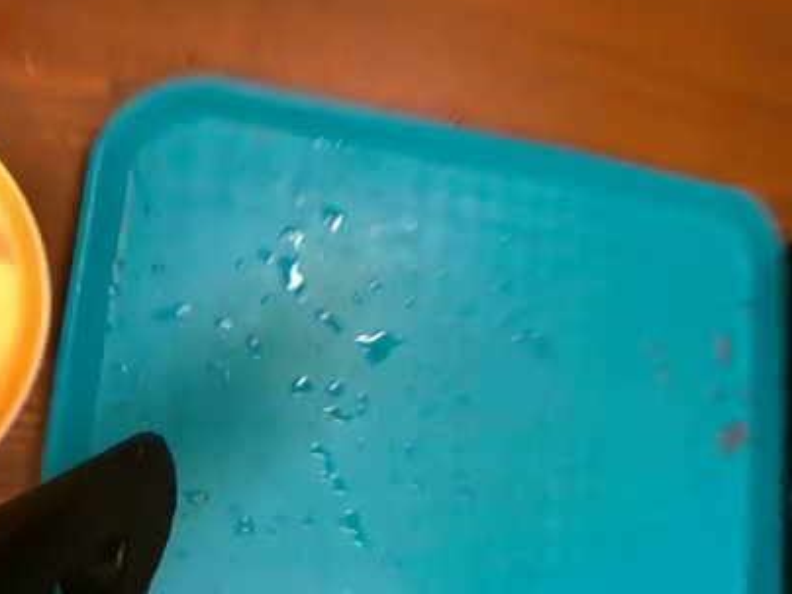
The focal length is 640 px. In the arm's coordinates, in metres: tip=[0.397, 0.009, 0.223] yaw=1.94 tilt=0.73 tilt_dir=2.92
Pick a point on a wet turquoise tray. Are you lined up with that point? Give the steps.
Wet turquoise tray: at (430, 322)
Spot straight below the gripper: (262, 371)
Error right in the image ≈ 0.082 m
Error up in the image ≈ 0.024 m
Image right, in the arm's axes = (cos(yaw), sin(yaw)) = (cos(1.94), sin(1.94)) = (-0.361, 0.933)
Image up, in the arm's axes = (-sin(yaw), cos(yaw)) = (-0.933, -0.361)
Move = error right × image right + error up × image up = 0.082 × (-0.361, 0.933) + 0.024 × (-0.933, -0.361) = (-0.052, 0.068) m
Goal = tip + move = (0.397, 0.009) + (-0.052, 0.068) = (0.345, 0.077) m
Length of the move = √((-0.052)² + 0.068²) = 0.086 m
Lined up (within 0.02 m)? 0.086 ≥ 0.02, so no
